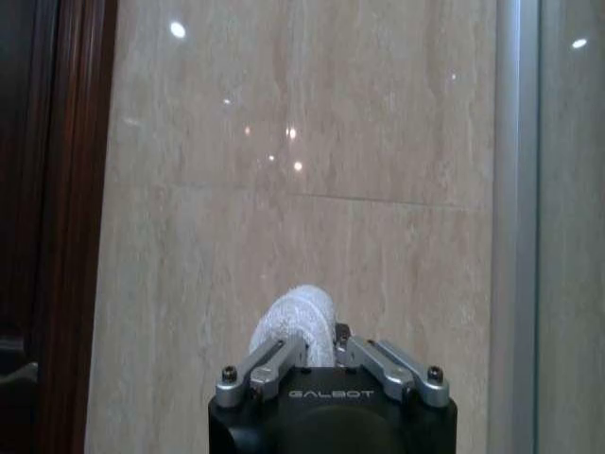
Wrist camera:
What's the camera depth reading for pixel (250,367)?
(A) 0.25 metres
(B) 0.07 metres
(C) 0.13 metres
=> C
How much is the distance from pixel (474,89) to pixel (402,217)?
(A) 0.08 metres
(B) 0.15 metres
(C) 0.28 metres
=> B
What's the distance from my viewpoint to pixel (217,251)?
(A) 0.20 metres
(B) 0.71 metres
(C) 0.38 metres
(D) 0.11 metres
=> C
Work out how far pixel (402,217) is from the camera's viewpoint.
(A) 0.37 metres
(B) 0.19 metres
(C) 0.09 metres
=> A
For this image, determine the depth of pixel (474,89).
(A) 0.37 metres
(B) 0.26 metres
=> A
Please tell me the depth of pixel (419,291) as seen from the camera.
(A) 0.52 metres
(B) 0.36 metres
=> B
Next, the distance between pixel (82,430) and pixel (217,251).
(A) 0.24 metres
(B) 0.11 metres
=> A
